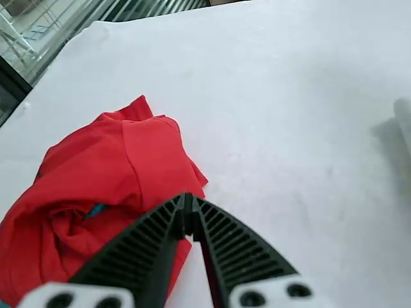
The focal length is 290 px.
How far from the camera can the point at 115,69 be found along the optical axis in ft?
1.465

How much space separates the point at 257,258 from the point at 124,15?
0.805 m

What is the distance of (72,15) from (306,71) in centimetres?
54.9

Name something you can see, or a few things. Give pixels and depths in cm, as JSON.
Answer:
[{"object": "bare table", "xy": [289, 96], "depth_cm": 30.7}, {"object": "red shirt", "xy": [110, 186], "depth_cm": 21.8}]

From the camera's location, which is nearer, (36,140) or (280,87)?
(280,87)

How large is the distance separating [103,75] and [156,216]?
1.271 feet

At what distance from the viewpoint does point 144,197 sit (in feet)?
0.743

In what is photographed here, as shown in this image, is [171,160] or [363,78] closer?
[171,160]

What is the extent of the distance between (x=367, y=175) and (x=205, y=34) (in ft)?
1.000

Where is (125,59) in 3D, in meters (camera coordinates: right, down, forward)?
(-0.124, -0.146, 0.455)

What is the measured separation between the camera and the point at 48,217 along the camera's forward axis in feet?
0.710

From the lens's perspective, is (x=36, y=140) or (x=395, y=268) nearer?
(x=395, y=268)

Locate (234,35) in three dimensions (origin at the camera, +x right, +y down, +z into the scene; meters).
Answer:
(0.041, -0.164, 0.405)

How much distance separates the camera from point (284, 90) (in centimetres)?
31.5

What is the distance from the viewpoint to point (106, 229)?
0.228 metres

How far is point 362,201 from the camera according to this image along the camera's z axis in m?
0.223

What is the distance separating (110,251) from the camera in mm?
90

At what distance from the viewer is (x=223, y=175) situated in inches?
10.74
